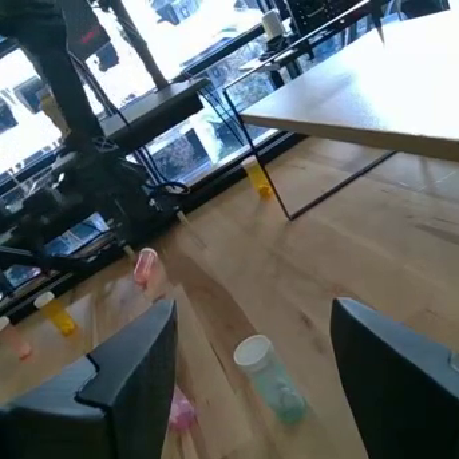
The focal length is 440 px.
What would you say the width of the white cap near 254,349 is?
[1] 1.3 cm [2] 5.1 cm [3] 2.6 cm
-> [3] 2.6 cm
